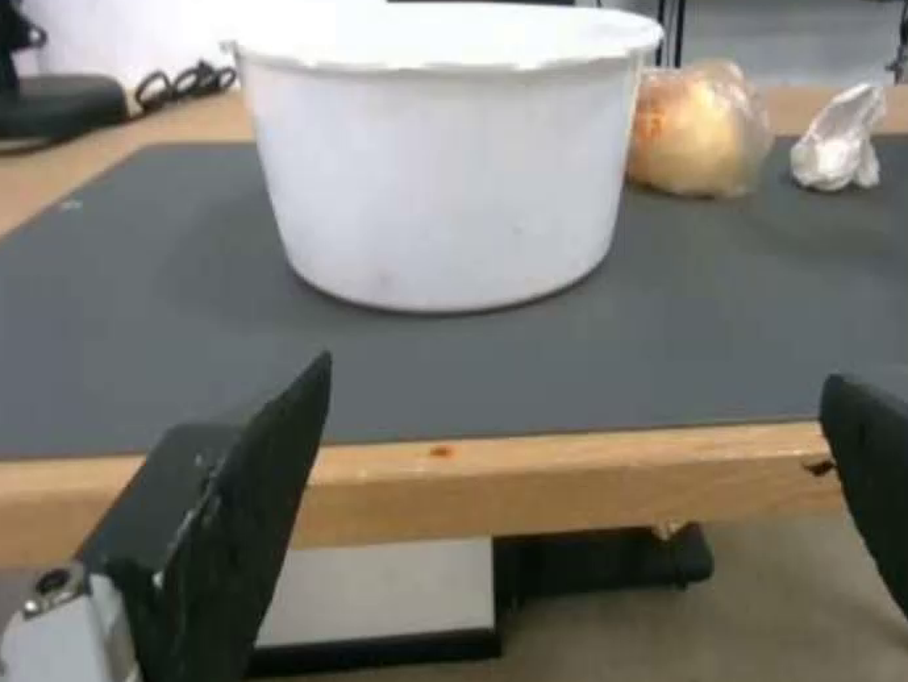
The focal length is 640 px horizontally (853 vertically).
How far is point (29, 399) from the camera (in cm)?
25.6
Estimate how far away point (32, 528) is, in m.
0.23
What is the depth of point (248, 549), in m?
0.10
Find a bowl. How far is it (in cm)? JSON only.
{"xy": [440, 169], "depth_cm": 27.5}
